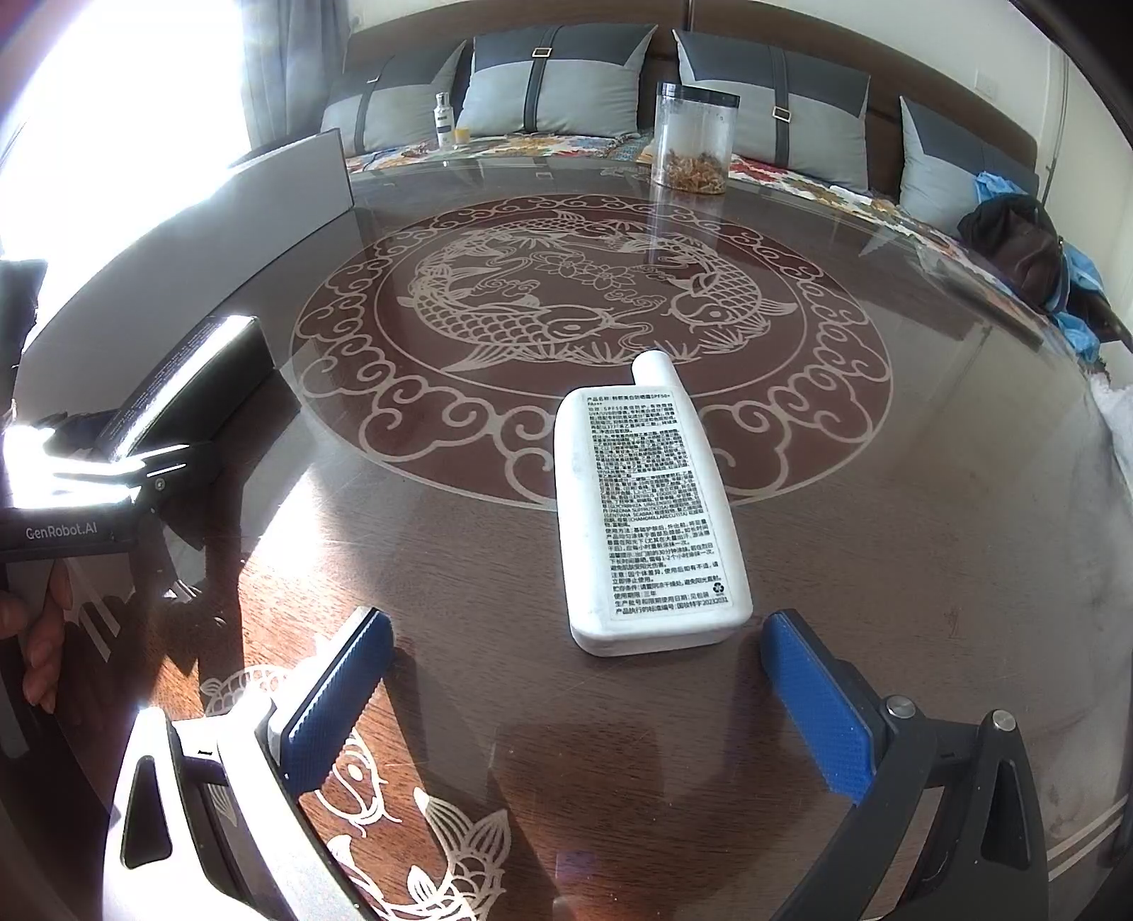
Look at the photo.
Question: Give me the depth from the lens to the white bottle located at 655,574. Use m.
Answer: 0.11m, roughly.

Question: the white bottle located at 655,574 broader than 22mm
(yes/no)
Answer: yes

